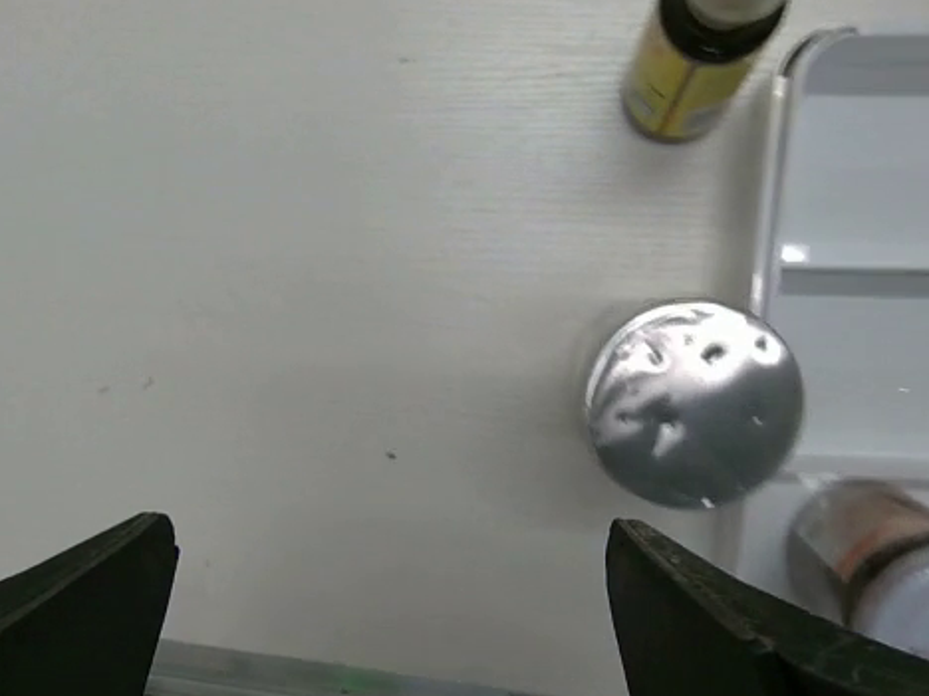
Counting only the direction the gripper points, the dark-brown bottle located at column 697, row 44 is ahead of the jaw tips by 6.0in.
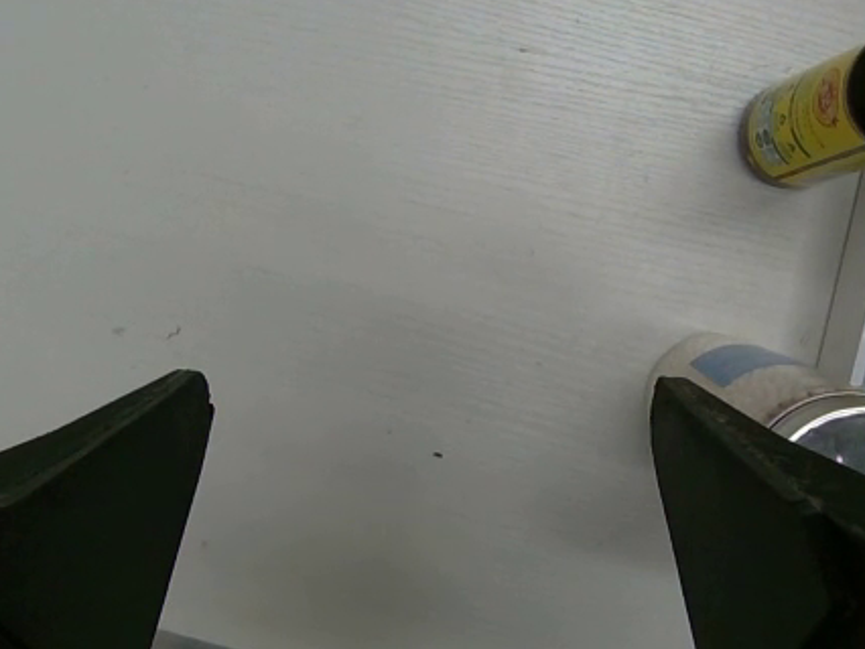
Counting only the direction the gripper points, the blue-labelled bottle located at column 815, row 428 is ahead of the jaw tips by 0.8in.
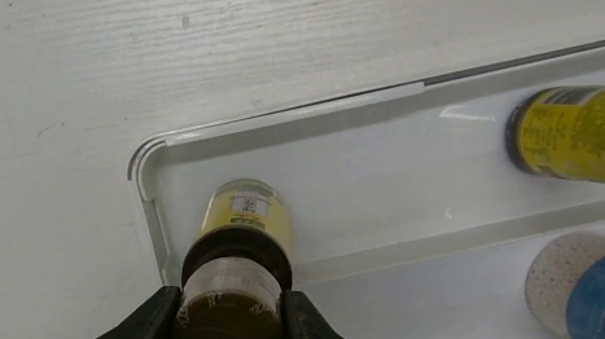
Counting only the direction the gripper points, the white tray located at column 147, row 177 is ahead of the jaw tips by 3.9in.
